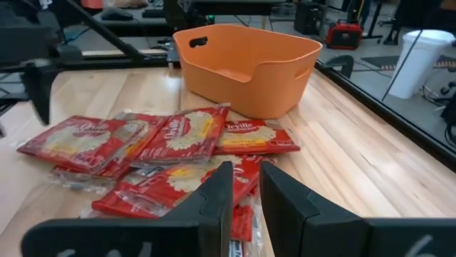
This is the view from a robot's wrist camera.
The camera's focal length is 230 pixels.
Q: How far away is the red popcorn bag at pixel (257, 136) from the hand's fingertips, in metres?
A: around 0.249 m
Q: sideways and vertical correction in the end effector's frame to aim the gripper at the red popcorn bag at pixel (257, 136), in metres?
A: right 0.036 m; down 0.079 m
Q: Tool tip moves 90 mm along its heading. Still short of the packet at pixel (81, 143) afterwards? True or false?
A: true
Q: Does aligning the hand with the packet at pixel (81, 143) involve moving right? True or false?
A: false
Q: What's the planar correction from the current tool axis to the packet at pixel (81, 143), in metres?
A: left 0.226 m; down 0.082 m
